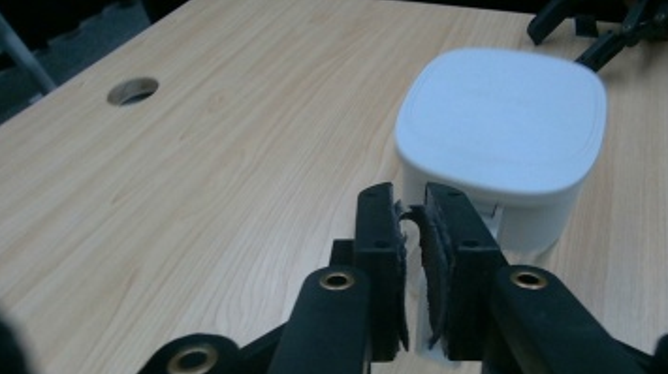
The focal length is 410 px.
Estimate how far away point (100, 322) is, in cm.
23.9
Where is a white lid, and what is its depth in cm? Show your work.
Pixel: (503, 113)
Edge pixels: (404, 105), (599, 144)
Apparent span = √((599 − 404)² + (144 − 105)²) = 199 px
Actual span ≈ 7.3 cm
Depth = focal length × actual span ÷ apparent span = 410 × 7.3 ÷ 199 = 15.0 cm
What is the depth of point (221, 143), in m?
0.34
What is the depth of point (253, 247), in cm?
26.7
